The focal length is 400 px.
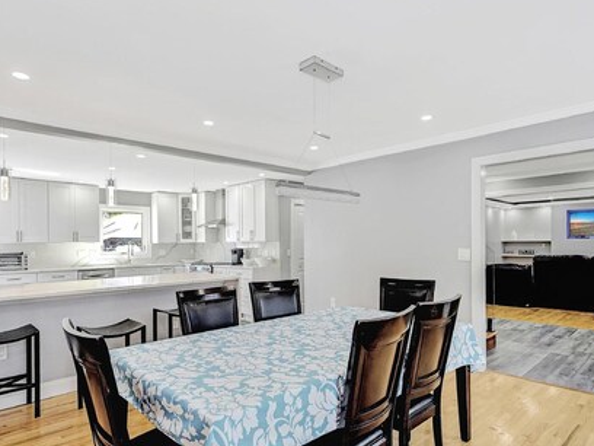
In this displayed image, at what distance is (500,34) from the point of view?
7.52 ft

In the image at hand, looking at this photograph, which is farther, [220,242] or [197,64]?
[220,242]

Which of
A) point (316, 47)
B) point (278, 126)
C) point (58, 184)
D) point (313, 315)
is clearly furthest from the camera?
point (58, 184)

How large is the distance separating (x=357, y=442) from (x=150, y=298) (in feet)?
9.39

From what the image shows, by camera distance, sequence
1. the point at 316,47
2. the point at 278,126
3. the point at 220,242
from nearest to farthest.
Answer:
1. the point at 316,47
2. the point at 278,126
3. the point at 220,242

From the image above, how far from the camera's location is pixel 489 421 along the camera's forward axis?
2.84 meters

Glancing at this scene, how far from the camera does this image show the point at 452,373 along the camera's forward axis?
390 cm

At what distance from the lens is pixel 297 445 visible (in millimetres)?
1458

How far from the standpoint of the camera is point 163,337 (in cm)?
401

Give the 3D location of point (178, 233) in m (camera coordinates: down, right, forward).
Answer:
(0.24, -2.42, 7.97)

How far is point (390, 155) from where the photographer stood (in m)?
4.90

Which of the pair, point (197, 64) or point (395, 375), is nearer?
point (395, 375)

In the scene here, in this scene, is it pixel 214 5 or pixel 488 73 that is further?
pixel 488 73

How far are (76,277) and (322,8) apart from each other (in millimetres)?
5882

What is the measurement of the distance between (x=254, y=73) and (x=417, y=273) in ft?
9.61

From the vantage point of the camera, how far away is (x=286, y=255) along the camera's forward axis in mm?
7127

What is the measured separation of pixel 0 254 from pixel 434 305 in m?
6.57

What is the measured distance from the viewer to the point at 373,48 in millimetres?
2424

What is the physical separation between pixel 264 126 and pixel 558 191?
549 cm

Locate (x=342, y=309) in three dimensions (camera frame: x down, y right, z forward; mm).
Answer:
(701, 363, 3133)

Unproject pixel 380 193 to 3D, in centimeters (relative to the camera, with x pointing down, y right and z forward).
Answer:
(-36, 104, 500)

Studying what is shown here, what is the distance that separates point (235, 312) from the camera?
2721 millimetres

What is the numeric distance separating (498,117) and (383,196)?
157 cm
